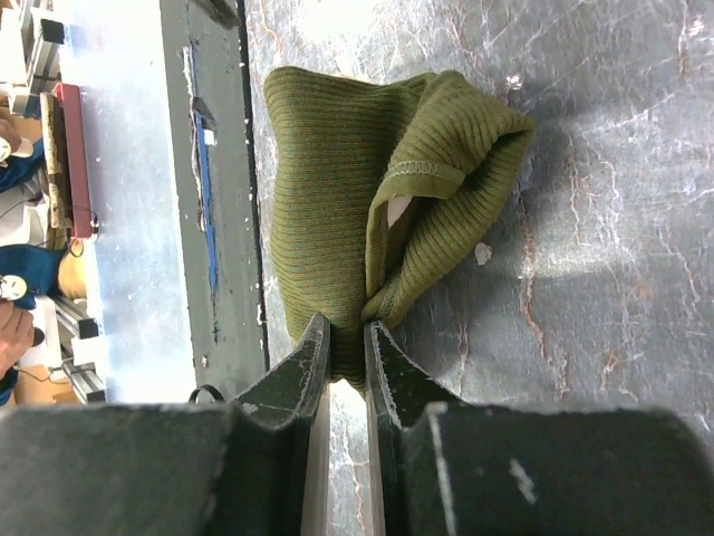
In this image, the depth of the spot at pixel (626, 153) is roughly 0.111 meters.
Seen from the camera, the spot at pixel (263, 370) lies at a depth of 0.273 meters.
The camera is separated from the spot at pixel (451, 188) by 0.109 meters.
The spot at pixel (405, 302) lies at a distance from the spot at pixel (247, 352) of about 0.181 meters.
The camera is separated from the spot at pixel (140, 308) by 0.460 meters.
Going straight from the spot at pixel (626, 153) to the spot at pixel (451, 188) covers 0.047 meters.
Seen from the camera, the spot at pixel (103, 83) lies at a depth of 0.481 meters.
